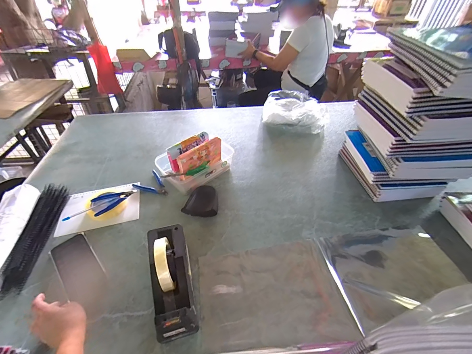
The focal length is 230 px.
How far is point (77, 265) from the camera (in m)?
0.519
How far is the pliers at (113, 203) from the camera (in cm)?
67.0
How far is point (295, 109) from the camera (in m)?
0.970
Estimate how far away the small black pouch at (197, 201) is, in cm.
65.2
